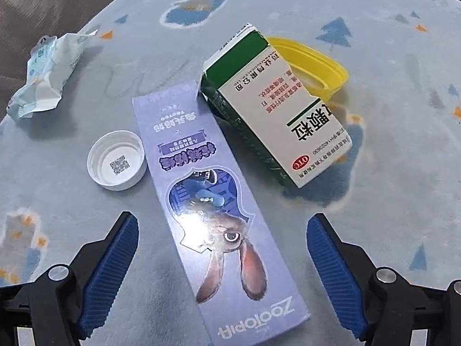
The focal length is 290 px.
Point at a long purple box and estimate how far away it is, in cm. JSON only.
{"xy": [204, 152], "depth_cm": 14.7}
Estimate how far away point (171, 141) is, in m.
0.15
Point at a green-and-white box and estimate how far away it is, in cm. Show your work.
Position in the image: (279, 110)
Endpoints: (218, 50), (325, 169)
Apparent size = sqrt((325 - 218)**2 + (169 - 50)**2) = 160 px
Actual size ~ 8.1 cm
Depth = focal length * actual size / apparent size = 290 * 8.1 / 160 = 14.7 cm
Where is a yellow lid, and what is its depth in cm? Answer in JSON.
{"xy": [317, 63], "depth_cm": 21.4}
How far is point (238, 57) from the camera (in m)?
0.14
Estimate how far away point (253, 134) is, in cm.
14.5
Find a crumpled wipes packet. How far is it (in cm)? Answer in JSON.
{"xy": [50, 73], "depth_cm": 18.6}
